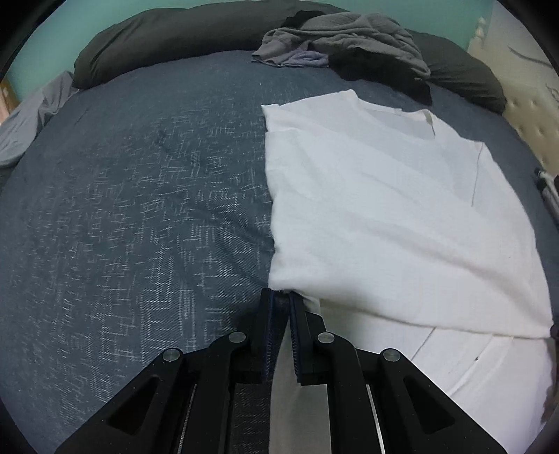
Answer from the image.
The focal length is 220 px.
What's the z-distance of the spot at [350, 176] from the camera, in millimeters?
174 millimeters
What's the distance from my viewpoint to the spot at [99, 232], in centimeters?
14.5 centimeters
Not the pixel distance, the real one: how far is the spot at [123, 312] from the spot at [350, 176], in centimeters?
20.7 centimeters
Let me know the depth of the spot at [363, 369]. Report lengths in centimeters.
6.3 centimeters
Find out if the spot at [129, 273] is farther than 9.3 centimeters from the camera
yes
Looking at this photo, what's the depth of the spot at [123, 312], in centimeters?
11.4 centimeters
